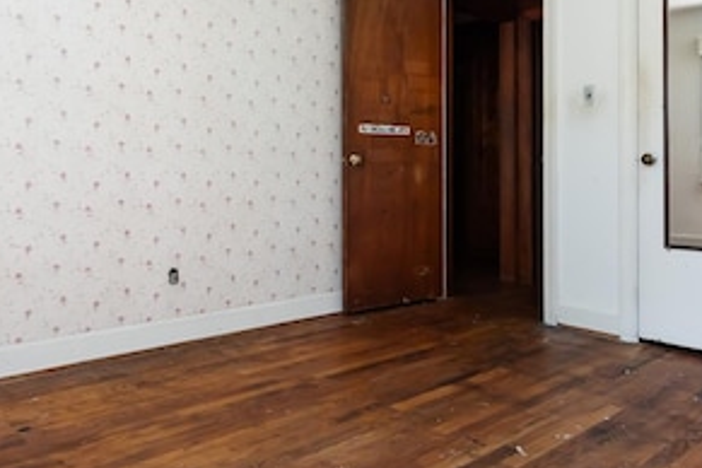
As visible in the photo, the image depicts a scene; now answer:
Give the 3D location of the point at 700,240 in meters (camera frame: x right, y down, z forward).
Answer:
(1.90, 0.02, 3.38)

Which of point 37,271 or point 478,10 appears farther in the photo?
point 478,10

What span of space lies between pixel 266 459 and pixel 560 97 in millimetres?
2843

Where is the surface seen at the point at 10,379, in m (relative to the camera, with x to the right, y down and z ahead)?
(-1.59, 0.66, 3.14)

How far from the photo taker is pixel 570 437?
7.80 ft

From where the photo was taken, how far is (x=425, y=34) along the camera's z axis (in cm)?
462

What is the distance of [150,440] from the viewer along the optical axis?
2466 mm

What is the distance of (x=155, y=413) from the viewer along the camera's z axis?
8.93ft

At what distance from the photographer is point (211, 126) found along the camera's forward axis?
3787mm

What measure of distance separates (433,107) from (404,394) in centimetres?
256

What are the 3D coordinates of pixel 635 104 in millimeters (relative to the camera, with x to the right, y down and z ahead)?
(1661, -760, 3556)

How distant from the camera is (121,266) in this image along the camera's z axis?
351cm

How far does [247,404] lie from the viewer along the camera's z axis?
9.20ft

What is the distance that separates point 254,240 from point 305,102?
3.24ft

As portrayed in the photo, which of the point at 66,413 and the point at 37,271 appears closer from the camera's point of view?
the point at 66,413

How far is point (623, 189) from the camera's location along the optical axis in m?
3.66

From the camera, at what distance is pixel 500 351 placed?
11.5 ft

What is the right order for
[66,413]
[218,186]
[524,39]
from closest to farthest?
[66,413] < [218,186] < [524,39]

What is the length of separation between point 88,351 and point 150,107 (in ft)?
4.37

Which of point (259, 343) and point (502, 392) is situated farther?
point (259, 343)

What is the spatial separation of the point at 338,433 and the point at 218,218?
71.0 inches

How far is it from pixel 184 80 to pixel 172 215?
79cm

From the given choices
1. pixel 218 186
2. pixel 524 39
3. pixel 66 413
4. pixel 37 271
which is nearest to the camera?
pixel 66 413
